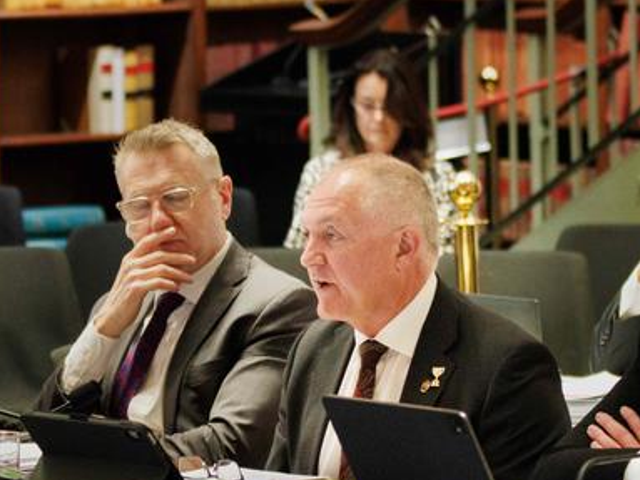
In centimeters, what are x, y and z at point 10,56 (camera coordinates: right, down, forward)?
(-116, -69, 1443)

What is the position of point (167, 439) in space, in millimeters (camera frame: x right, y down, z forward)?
(-276, 361, 6990)

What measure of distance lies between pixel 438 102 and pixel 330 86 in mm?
513

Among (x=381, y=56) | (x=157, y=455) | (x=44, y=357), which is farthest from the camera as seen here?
(x=381, y=56)

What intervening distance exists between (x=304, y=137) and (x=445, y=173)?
2015mm

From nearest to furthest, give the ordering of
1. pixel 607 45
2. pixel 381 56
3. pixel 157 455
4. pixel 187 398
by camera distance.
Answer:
pixel 157 455
pixel 187 398
pixel 381 56
pixel 607 45

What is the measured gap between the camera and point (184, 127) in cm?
754

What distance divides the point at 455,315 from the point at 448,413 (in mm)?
1495

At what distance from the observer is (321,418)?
6341 mm

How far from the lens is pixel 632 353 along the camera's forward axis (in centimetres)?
787

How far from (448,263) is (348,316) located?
2.42 meters

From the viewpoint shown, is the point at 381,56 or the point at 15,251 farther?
the point at 381,56

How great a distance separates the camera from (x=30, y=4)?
13945 mm

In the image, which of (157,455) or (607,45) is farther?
(607,45)

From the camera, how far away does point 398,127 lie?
11.7 metres

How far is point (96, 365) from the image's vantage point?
7.44 meters

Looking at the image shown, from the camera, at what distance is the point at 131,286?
7317 mm

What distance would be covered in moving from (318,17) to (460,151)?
2.36 meters

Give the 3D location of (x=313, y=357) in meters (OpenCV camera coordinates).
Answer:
(-0.01, 0.20, 6.49)

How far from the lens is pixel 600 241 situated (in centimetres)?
996

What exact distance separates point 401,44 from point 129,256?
6.63 meters

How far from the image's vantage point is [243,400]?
7048mm

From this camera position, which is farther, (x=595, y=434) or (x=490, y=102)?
(x=490, y=102)
